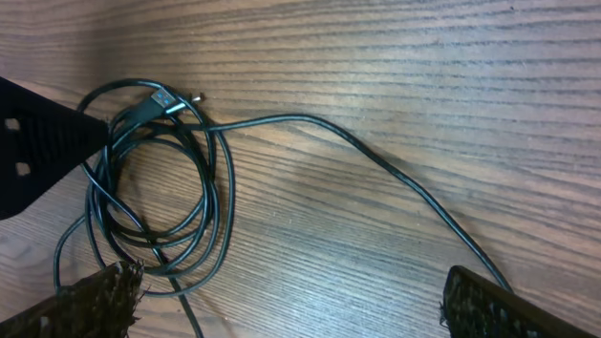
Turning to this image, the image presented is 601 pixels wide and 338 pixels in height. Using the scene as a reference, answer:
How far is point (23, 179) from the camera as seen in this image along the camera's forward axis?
0.473 ft

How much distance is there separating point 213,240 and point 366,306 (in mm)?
120

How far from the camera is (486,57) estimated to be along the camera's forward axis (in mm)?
177

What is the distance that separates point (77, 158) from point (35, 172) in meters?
0.03

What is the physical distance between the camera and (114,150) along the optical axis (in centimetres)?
24.4

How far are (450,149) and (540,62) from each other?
0.07 m

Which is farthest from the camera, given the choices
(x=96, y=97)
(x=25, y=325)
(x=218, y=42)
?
(x=96, y=97)

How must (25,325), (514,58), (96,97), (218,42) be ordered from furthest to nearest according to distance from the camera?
1. (96,97)
2. (218,42)
3. (514,58)
4. (25,325)

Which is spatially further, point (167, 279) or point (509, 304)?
point (167, 279)

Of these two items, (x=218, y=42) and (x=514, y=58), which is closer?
(x=514, y=58)

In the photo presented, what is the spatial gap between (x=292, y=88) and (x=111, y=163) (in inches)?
6.36

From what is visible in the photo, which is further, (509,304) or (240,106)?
(240,106)

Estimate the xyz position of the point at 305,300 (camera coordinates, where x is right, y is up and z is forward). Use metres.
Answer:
(0.003, -0.097, 0.228)

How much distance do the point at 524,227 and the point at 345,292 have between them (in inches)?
4.66

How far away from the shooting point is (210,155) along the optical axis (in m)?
0.23

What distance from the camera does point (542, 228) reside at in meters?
0.18

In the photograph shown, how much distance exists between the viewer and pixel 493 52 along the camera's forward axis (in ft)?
0.58

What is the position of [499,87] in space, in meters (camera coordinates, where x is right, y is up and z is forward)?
(0.114, 0.047, 0.177)

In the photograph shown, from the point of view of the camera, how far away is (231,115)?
0.23m

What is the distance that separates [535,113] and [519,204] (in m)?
0.05

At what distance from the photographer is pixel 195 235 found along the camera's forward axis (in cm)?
23.4

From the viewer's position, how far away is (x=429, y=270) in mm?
201

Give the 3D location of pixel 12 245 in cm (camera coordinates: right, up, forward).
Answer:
(-30.0, -8.0, 31.6)
